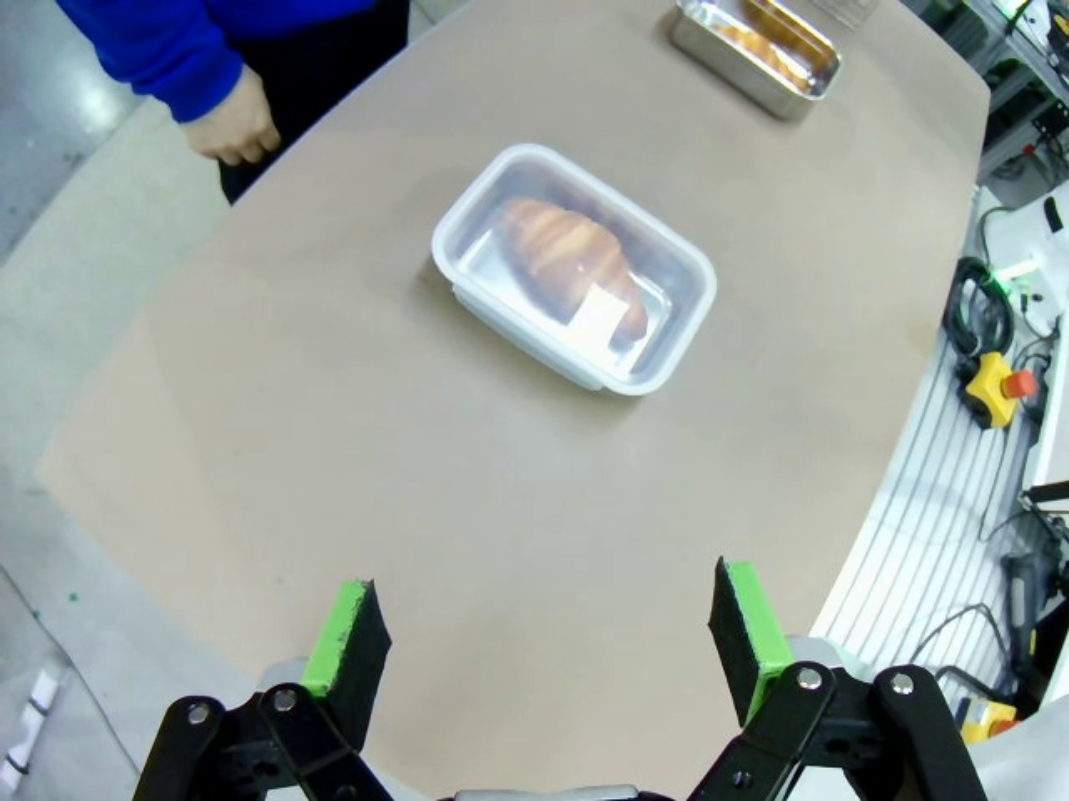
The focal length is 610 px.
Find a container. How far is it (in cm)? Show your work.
Location: (562, 266)
Opposite edges: (460, 197), (685, 347)
Span in the image = √((685 - 460)² + (347 - 197)²) = 270 px
True span ≈ 19.6 cm
Distance = focal length × true span / span in the image = 610 × 19.6 / 270 = 44.3 cm
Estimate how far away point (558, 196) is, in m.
0.456
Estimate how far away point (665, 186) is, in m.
0.515
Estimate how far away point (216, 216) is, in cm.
136.4
